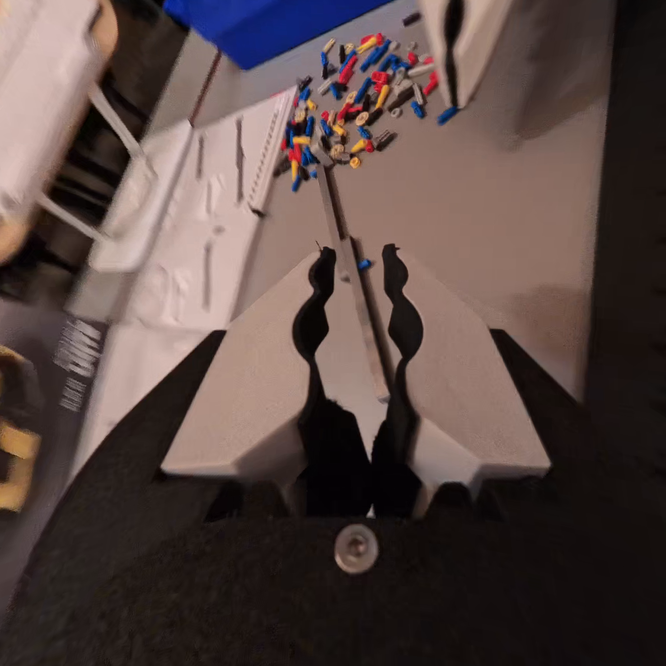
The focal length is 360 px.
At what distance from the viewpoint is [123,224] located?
53.8 cm

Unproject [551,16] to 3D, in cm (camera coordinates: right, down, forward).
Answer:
(14.1, -20.5, 20.2)

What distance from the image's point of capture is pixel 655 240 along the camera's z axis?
13.0 cm

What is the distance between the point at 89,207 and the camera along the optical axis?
5.907 ft

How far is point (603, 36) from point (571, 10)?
0.036 meters

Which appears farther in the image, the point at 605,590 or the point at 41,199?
the point at 41,199

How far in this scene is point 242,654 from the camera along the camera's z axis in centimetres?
4.6

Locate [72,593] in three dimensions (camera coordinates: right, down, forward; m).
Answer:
(-0.034, 0.034, 0.056)

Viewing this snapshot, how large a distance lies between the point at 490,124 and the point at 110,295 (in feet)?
1.651

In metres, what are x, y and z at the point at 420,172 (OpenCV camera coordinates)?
(0.062, -0.112, 0.236)

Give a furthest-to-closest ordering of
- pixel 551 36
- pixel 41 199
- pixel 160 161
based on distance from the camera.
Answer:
pixel 160 161, pixel 41 199, pixel 551 36

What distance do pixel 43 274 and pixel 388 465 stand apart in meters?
3.813

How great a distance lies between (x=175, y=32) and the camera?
9.989 feet

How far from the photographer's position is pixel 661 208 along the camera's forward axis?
0.131 m

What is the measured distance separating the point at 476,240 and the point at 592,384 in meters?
0.097

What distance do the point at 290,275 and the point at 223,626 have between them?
0.289 feet

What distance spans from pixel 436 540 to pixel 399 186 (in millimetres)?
236

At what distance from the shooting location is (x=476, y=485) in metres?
0.064

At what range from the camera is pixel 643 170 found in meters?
0.138

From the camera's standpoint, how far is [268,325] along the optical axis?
99 millimetres

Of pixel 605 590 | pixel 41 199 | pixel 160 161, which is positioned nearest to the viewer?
pixel 605 590
